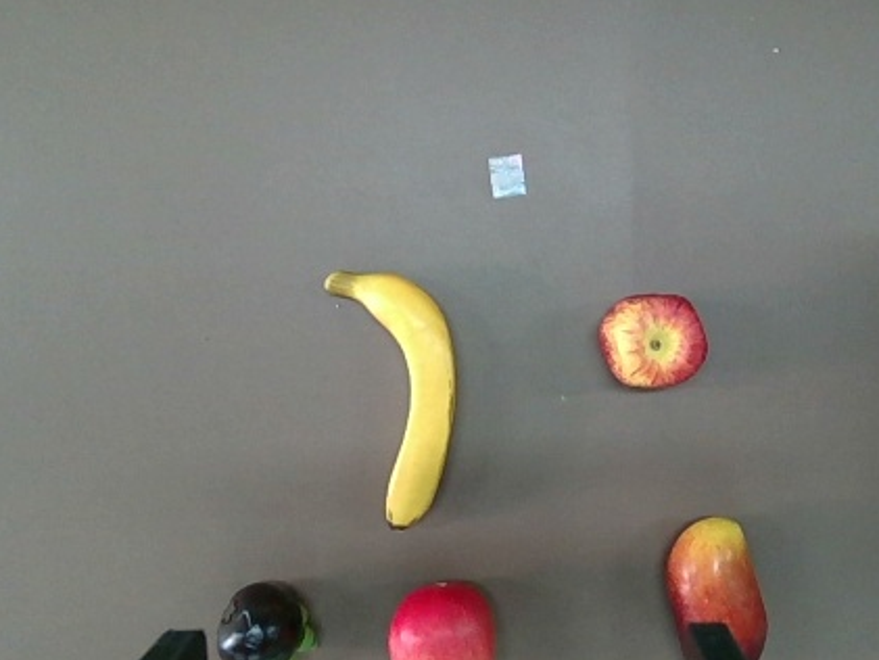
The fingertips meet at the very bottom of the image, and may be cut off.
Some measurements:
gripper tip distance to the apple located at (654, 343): 40.1 centimeters
